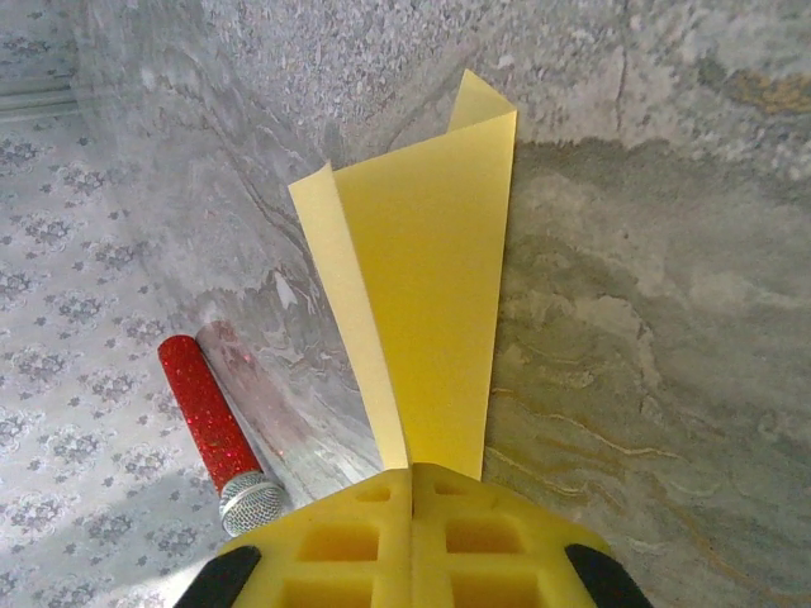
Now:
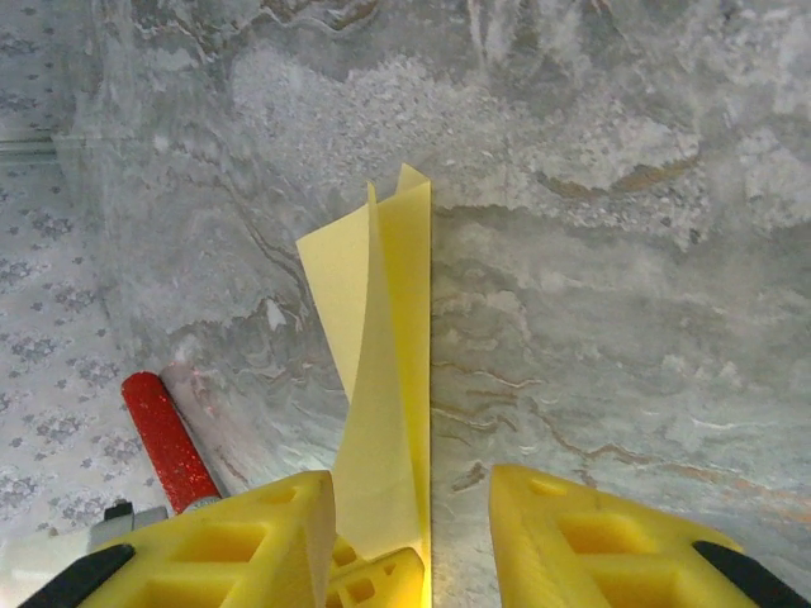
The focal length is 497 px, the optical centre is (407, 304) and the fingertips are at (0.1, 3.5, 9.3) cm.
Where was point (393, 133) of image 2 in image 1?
[406, 20]
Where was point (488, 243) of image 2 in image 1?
[580, 212]
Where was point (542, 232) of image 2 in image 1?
[704, 192]
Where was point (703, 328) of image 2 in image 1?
out of view
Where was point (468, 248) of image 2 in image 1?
[540, 219]
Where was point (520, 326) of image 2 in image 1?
[639, 360]
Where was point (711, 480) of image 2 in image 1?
out of view
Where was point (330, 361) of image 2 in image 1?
[346, 357]
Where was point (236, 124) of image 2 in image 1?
[210, 41]
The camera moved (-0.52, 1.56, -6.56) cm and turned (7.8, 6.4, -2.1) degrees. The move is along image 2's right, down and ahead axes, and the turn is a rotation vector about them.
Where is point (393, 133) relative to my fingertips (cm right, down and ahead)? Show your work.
Match in image 1: (406, 20)
Lens distortion: small
Without the rotation = (406, 20) rotated by (-7.8, -6.4, 2.1) degrees = (361, 102)
Parallax in x = 361 - 393 = -32 px
Pixels from centre = 361 - 407 = -46 px
Depth = (focal length × move right - pixels from centre × move ahead) / parallax = (497 × (-0.52) - (-46) × (-6.56)) / (-32) = (-258.44 - 301.76) / (-32) = -560.2 / (-32) = 17.5 cm
Right of the camera = (x - centre x) × depth / focal length = (393 - 407) × 17.5 / 497 = -0.5 cm
Down from the camera = (y - centre y) × depth / focal length = (133 - 304) × 17.5 / 497 = -6.0 cm
Offset = (right, down, depth) - fingertips = (-0.5, -6.0, 17.5) - (0.1, 3.5, 9.3) = (-0.6, -9.5, 8.2) cm
Between the fingers? no
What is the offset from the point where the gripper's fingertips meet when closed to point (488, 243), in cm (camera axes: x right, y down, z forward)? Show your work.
Match in image 1: (580, 212)
Lens distortion: small
Without the rotation = (580, 212) rotated by (-7.8, -6.4, 2.1) degrees = (520, 288)
Parallax in y = 288 - 243 = 45 px
Pixels from centre = 288 - 304 = -16 px
Depth = (focal length × move down - pixels from centre × move ahead) / parallax = (497 × 1.56 - (-16) × (-6.56)) / 45 = (775.32 - 104.96) / 45 = 670.36 / 45 = 14.9 cm
Right of the camera = (x - centre x) × depth / focal length = (488 - 407) × 14.9 / 497 = 2.4 cm
Down from the camera = (y - centre y) × depth / focal length = (243 - 304) × 14.9 / 497 = -1.8 cm
Offset = (right, down, depth) - fingertips = (2.4, -1.8, 14.9) - (0.1, 3.5, 9.3) = (2.3, -5.3, 5.6) cm
Between the fingers? no
